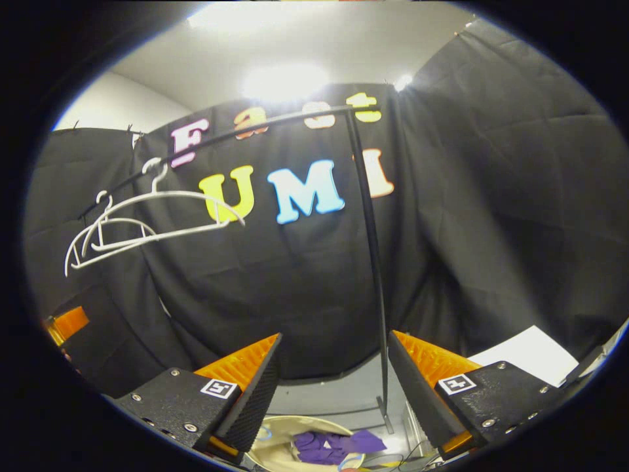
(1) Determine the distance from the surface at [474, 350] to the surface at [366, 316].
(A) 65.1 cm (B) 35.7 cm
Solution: (A)
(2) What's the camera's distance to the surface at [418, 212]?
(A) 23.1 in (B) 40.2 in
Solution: (B)
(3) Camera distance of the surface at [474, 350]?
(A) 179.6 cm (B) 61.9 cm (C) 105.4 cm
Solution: (B)
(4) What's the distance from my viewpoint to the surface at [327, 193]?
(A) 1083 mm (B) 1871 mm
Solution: (A)
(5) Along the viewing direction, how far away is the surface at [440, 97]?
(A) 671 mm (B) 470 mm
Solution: (A)
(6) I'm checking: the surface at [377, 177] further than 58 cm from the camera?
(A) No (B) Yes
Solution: (B)
